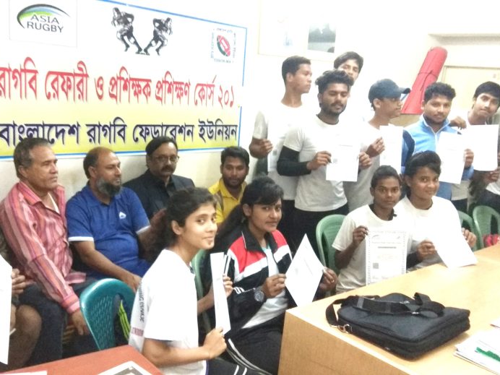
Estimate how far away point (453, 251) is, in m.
2.564
